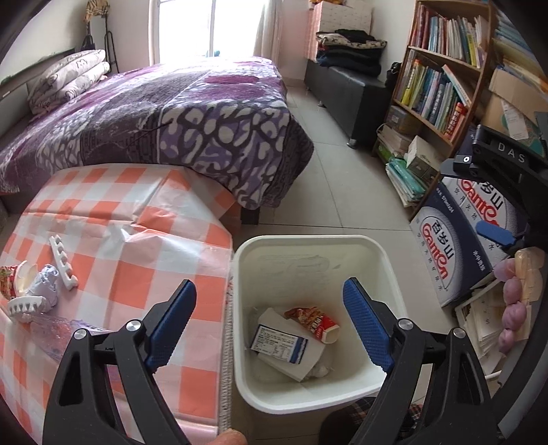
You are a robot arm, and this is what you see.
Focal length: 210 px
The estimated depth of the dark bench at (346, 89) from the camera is 94.2 centimeters.
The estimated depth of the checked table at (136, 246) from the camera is 24.5 centimeters.
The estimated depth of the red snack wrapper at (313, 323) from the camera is 38.5 centimeters.
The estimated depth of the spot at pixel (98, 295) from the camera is 19.6 centimeters.
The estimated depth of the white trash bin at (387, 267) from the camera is 27.2 centimeters.
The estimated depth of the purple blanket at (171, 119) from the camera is 37.0 centimeters.
